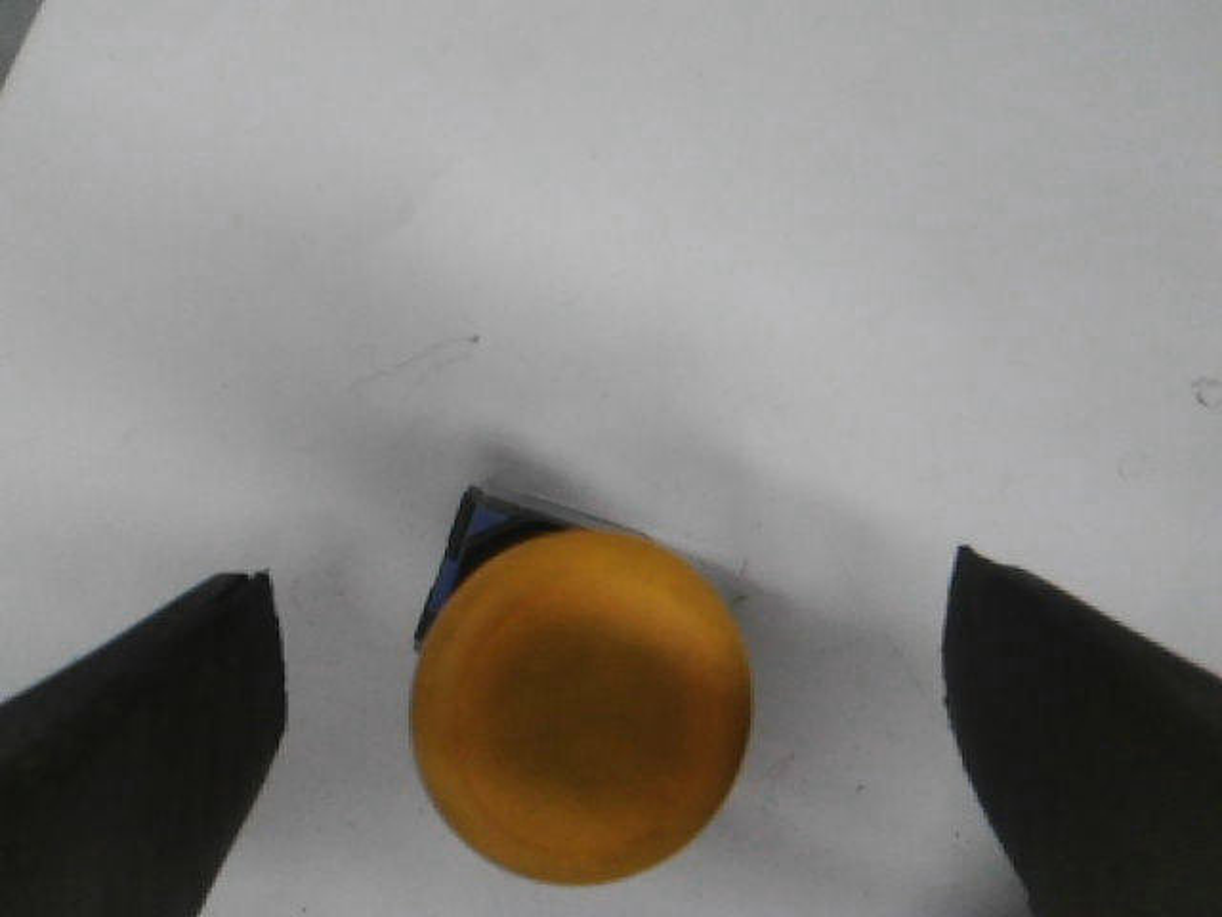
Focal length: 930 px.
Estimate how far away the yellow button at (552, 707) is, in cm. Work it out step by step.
Actual span ≈ 3.8 cm
Opposite edges: (413, 707), (749, 707)
Span in the image = 749 - 413 = 336 px
Depth = focal length · actual span / span in the image = 930 · 3.8 / 336 = 10.5 cm
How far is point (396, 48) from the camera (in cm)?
17.2
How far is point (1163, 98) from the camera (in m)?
0.195
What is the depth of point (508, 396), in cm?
17.6
